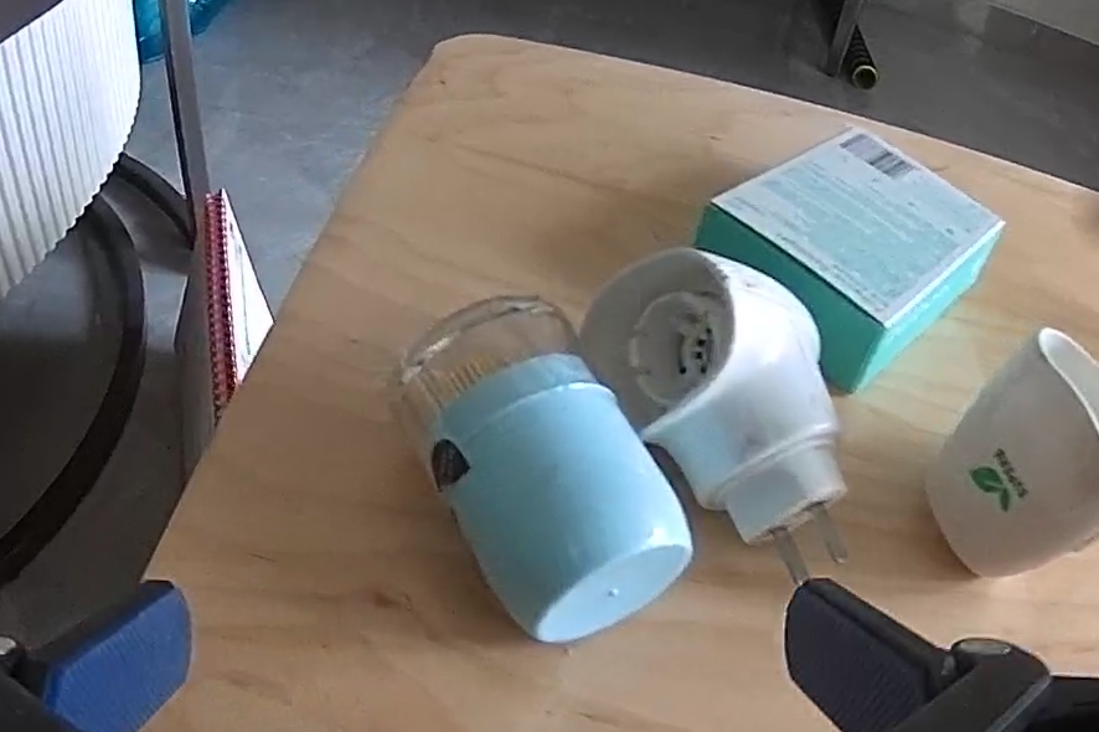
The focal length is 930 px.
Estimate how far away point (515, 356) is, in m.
0.202
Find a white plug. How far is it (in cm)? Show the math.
Pixel: (705, 351)
Opposite edges: (630, 268), (837, 499)
Size in the image = √((837 − 630)² + (499 − 268)²) = 310 px
Real size ≈ 7.5 cm
Depth = focal length × real size / size in the image = 930 × 7.5 / 310 = 22.5 cm
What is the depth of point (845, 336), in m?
0.258
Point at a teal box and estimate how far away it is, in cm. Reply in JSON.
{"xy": [877, 245], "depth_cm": 27.1}
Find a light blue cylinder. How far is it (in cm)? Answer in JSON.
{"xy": [573, 525], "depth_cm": 18.0}
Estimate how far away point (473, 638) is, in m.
0.204
